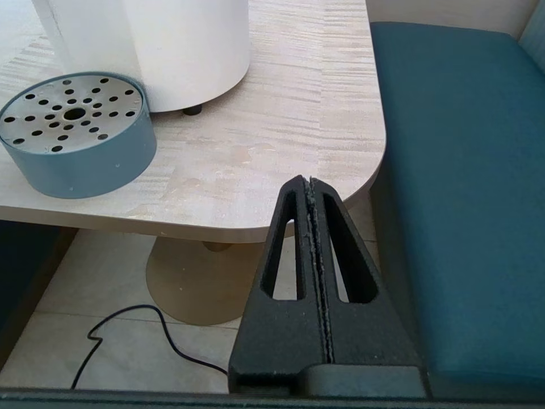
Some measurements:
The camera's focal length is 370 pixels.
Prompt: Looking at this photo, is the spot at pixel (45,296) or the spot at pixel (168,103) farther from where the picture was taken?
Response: spot at pixel (45,296)

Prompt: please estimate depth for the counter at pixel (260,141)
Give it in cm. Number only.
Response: 33.9

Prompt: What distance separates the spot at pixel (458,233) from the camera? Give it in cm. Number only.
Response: 60.8

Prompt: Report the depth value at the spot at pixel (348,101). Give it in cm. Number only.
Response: 38.1

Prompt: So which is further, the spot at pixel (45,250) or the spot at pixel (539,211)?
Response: spot at pixel (45,250)

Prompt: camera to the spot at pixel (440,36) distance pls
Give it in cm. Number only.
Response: 106.6

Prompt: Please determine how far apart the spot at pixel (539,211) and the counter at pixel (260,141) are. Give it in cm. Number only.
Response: 56.8

